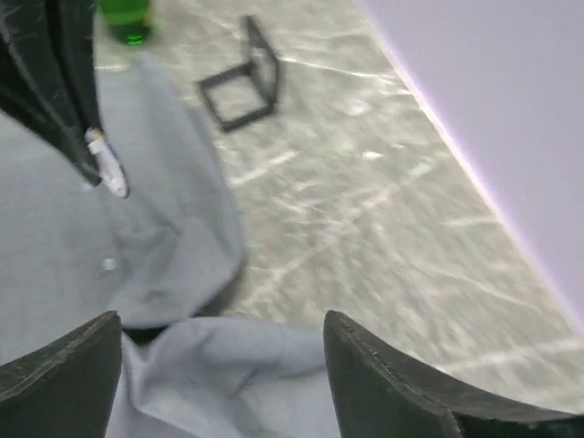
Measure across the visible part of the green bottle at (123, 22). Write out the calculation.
True span ~ 5.2 cm
Endpoints: (107, 22), (153, 22)
Span in the image = 153 - 107 = 46 px
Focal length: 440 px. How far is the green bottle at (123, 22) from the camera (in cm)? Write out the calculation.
Depth = focal length * true span / span in the image = 440 * 5.2 / 46 = 49.7 cm
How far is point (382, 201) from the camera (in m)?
0.483
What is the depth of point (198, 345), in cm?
34.5
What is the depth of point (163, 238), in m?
0.434
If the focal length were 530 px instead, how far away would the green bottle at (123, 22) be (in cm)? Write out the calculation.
Depth = focal length * true span / span in the image = 530 * 5.2 / 46 = 59.9 cm
